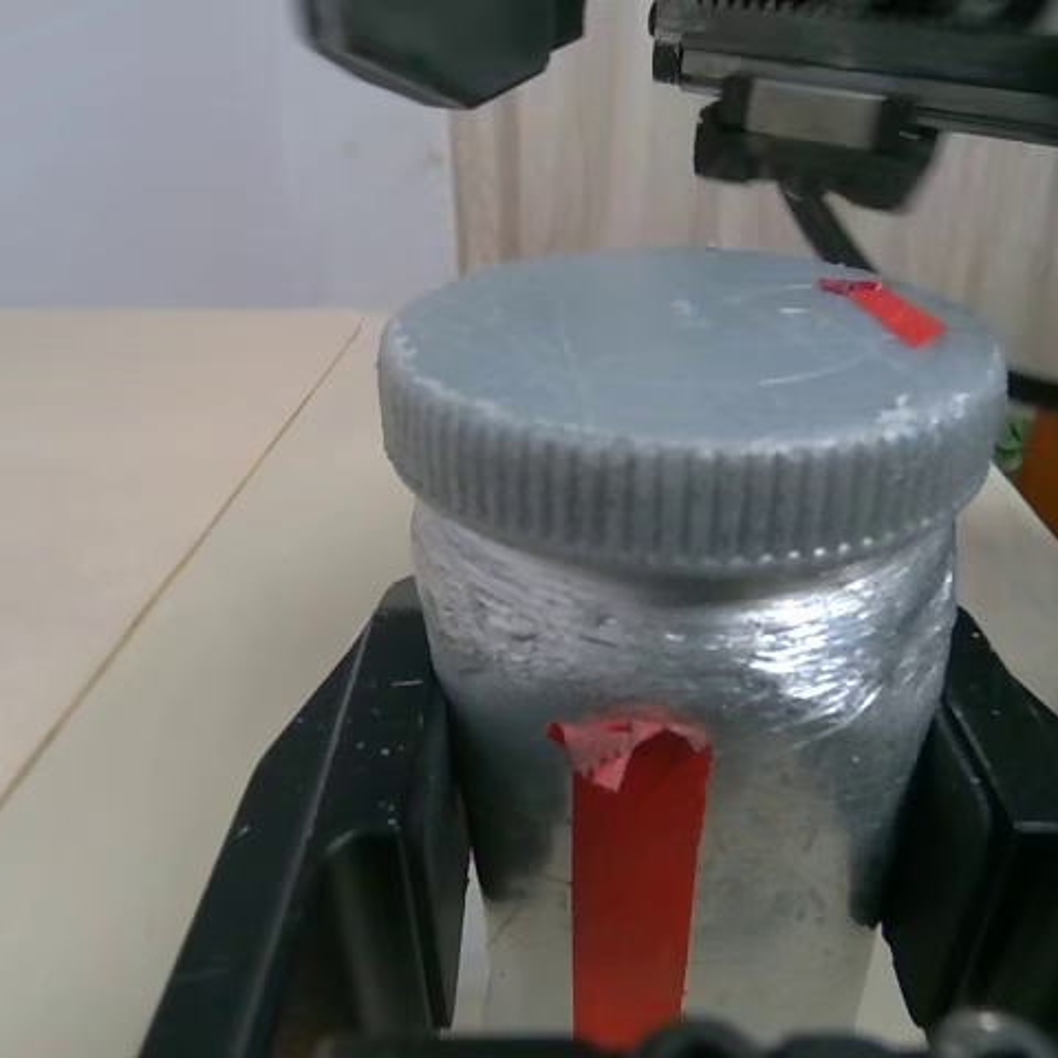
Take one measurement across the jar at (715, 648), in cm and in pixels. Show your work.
Real size ~ 3.9 cm
Opposite edges: (433, 648), (946, 648)
Size in the image = 946 - 433 = 513 px
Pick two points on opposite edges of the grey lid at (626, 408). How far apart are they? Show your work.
Real size ~ 4.2 cm
Opposite edges: (382, 408), (1001, 408)
Size in the image = 1001 - 382 = 619 px
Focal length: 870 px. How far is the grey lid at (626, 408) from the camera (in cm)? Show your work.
Distance = focal length * real size / size in the image = 870 * 4.2 / 619 = 5.9 cm
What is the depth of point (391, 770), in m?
0.062
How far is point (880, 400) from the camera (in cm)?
5.6
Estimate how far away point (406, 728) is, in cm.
6.6
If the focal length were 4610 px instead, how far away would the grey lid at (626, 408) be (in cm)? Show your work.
Distance = focal length * real size / size in the image = 4610 * 4.2 / 619 = 31.3 cm
